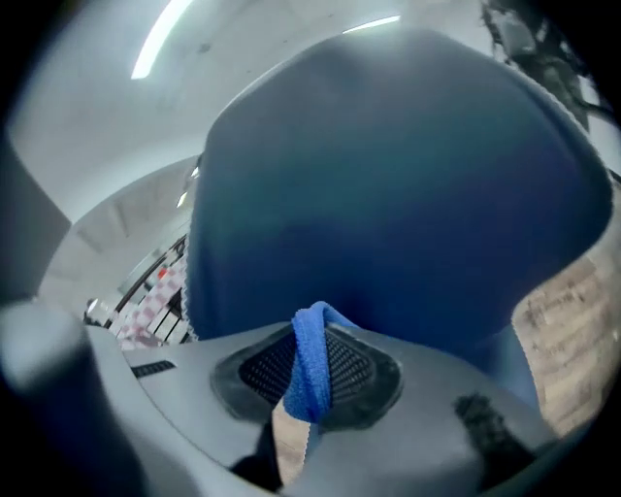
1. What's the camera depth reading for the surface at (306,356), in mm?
Somewhere near 89 mm.
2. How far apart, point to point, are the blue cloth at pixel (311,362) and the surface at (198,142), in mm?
approx 3852 mm
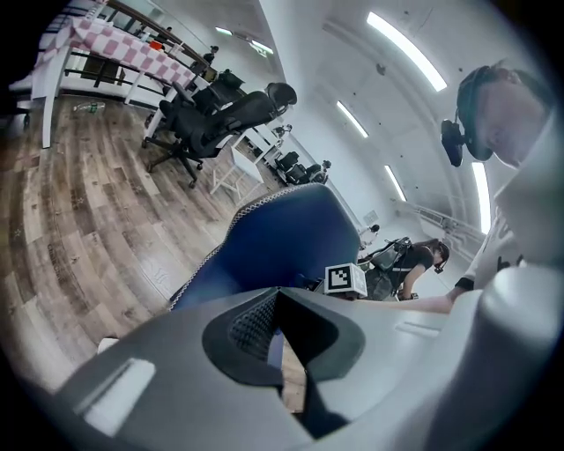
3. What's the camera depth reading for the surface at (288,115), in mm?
Somewhere near 4111 mm.
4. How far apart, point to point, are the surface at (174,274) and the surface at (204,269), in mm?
approx 458 mm
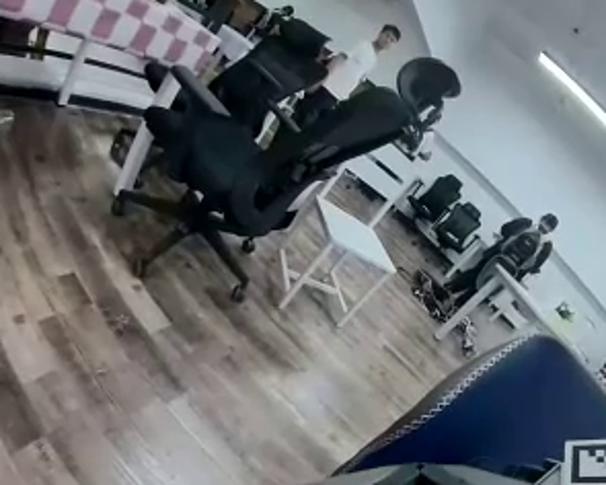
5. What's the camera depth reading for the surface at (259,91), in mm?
Somewhere near 1575 mm.
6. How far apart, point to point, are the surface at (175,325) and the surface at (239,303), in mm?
approx 317 mm
